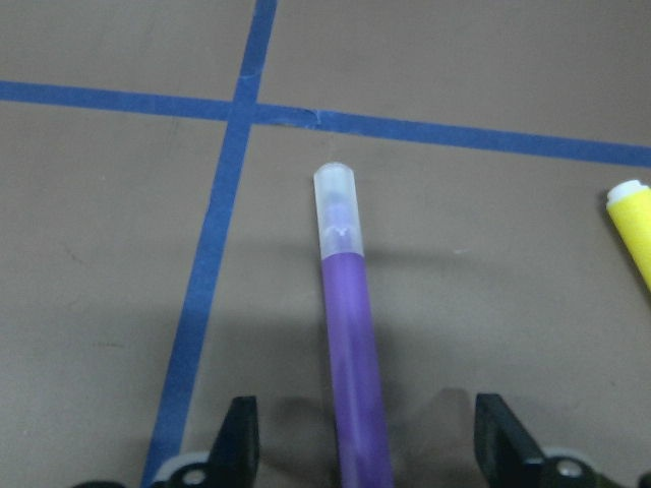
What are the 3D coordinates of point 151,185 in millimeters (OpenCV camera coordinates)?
(-70, -24, 187)

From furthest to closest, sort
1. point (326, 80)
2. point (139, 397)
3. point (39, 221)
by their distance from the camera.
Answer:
point (326, 80) → point (39, 221) → point (139, 397)

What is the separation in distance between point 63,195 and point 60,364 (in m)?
0.07

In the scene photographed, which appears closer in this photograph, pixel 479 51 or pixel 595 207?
pixel 595 207

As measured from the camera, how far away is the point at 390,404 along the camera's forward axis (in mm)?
159

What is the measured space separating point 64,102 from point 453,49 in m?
0.17

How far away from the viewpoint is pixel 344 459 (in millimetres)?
146

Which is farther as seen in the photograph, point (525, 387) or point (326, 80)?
point (326, 80)

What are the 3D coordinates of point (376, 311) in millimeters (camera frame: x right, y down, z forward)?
(18, 24, 170)

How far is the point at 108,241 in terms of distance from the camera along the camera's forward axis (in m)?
0.18

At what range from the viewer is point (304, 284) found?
17.3 cm

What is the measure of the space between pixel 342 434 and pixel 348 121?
12.3 cm

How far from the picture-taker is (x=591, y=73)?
0.683 ft

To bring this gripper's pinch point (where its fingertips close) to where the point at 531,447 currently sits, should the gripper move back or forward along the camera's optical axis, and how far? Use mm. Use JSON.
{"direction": "back", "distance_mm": 44}

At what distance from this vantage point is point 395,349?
0.542 ft

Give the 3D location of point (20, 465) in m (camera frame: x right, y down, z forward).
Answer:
(-0.099, 0.071, 0.151)

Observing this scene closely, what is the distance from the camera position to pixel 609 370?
163mm

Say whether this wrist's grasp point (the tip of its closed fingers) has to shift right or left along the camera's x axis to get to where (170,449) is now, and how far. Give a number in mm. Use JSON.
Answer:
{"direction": "left", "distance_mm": 64}

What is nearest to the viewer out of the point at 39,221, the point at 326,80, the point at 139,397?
the point at 139,397

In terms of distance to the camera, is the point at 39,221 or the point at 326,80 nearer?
the point at 39,221

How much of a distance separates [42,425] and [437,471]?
131 mm

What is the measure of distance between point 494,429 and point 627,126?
146 millimetres

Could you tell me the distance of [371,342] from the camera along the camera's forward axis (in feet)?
0.52

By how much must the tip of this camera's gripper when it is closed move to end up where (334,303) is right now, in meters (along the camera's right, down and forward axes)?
(-0.010, -0.038, 0.001)

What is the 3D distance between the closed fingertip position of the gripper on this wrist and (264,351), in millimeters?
40

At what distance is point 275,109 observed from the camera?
0.20 metres

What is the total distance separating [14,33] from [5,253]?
0.360 feet
